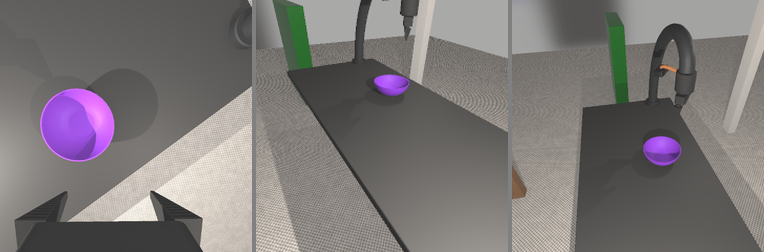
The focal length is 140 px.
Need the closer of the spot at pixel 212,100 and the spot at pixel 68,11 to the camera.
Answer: spot at pixel 68,11
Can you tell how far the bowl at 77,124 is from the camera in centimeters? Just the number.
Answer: 36.2
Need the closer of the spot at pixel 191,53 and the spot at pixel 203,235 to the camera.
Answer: spot at pixel 191,53
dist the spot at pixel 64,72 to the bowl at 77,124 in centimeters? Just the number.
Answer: 13.9
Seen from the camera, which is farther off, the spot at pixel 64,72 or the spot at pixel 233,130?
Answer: spot at pixel 233,130
